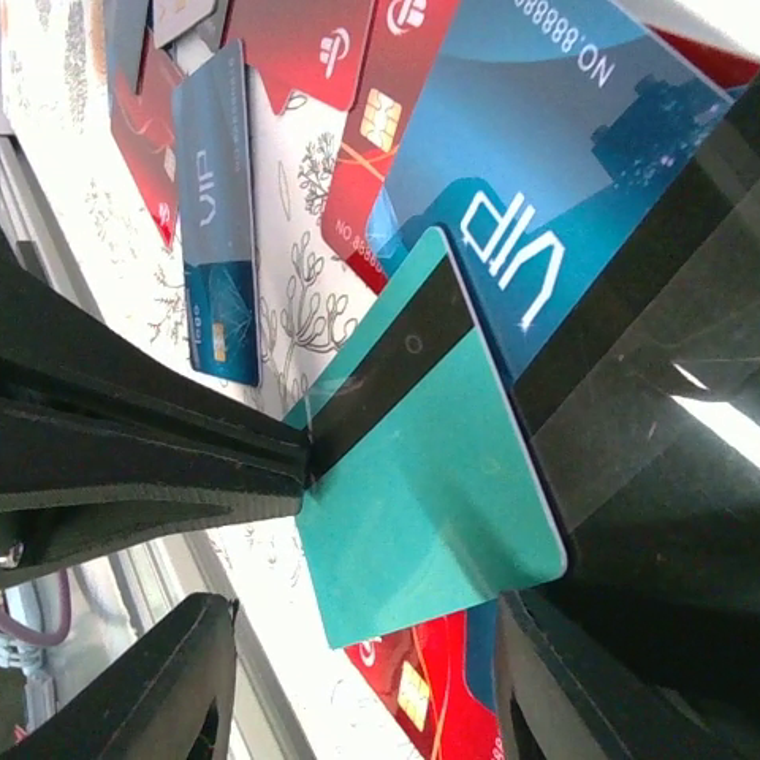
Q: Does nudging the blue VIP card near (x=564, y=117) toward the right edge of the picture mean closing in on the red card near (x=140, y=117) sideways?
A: no
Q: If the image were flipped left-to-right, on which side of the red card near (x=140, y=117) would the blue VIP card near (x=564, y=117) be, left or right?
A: left
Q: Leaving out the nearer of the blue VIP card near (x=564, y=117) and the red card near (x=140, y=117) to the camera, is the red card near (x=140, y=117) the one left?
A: yes
